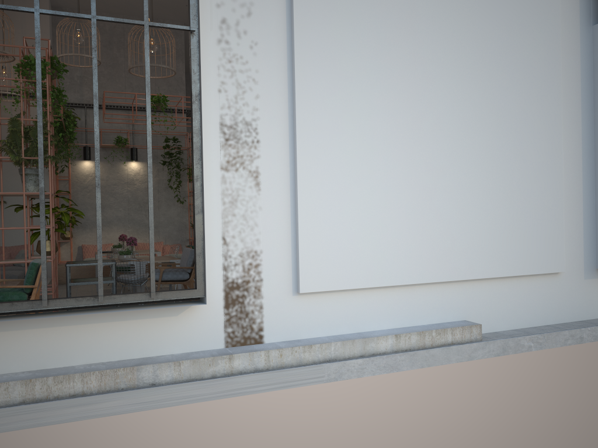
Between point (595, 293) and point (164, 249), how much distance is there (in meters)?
10.8

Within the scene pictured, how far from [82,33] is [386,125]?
37.0 ft

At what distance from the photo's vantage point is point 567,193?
7177 millimetres

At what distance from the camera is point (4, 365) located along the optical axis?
461 centimetres

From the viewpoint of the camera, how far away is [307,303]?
5.71 meters

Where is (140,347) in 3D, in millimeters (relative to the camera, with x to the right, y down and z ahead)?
(-1546, 1205, 5051)

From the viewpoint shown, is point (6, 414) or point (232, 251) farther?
point (232, 251)

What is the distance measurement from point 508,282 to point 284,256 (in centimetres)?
317

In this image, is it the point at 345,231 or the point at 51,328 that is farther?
the point at 345,231

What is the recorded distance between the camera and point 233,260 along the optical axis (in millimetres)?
5396

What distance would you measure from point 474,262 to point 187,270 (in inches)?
151

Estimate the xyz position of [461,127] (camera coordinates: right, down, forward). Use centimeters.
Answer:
(200, -120, 640)

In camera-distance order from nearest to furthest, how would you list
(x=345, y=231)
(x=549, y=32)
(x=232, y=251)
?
(x=232, y=251), (x=345, y=231), (x=549, y=32)

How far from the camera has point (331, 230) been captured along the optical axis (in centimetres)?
574

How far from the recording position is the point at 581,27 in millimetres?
7275

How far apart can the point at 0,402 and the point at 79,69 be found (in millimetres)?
11680

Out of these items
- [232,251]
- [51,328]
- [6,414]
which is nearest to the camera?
[6,414]

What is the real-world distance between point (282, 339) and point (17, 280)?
317 centimetres

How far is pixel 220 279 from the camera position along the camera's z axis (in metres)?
5.35

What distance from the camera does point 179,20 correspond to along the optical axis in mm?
14916

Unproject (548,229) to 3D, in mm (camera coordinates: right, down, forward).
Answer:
(3350, 74, 6949)

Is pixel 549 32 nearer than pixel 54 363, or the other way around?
pixel 54 363

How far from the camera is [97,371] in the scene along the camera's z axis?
464 cm
